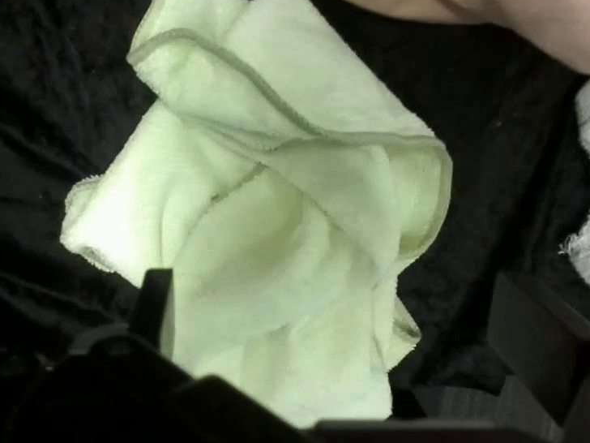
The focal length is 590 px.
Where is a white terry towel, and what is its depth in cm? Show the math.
Location: (269, 191)
Opposite edges: (133, 134), (420, 253)
Span in the image = √((420 - 133)² + (253 - 134)²) = 311 px
Physical span ≈ 14.7 cm
Distance from the camera = focal length × physical span / span in the image = 590 × 14.7 / 311 = 27.9 cm
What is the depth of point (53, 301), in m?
0.309
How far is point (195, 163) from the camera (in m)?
0.270
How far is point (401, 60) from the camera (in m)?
0.287
